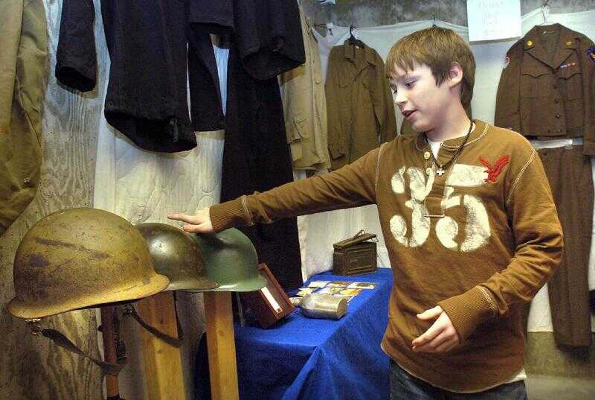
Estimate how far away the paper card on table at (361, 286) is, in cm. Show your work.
Edges: (349, 285), (375, 286)
Real span ≈ 15.1 cm
Span in the image = √((375 - 349)² + (286 - 285)²) = 26 px
Focal length ≈ 500 px
Distance from the camera = focal length × real span / span in the image = 500 × 15.1 / 26 = 290.4 cm
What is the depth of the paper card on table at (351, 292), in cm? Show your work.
Edges: (339, 291), (360, 293)
Real span ≈ 10.7 cm
Span in the image = √((360 - 339)² + (293 - 291)²) = 21 px
Distance from the camera = focal length × real span / span in the image = 500 × 10.7 / 21 = 254.8 cm
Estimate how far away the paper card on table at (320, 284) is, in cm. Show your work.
Edges: (307, 286), (329, 281)
Real span ≈ 13.3 cm
Span in the image = √((329 - 307)² + (286 - 281)²) = 23 px
Distance from the camera = focal length × real span / span in the image = 500 × 13.3 / 23 = 289.1 cm
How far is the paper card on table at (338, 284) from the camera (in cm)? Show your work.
Edges: (327, 283), (349, 284)
Real span ≈ 12.9 cm
Span in the image = √((349 - 327)² + (284 - 283)²) = 22 px
Distance from the camera = focal length × real span / span in the image = 500 × 12.9 / 22 = 293.2 cm
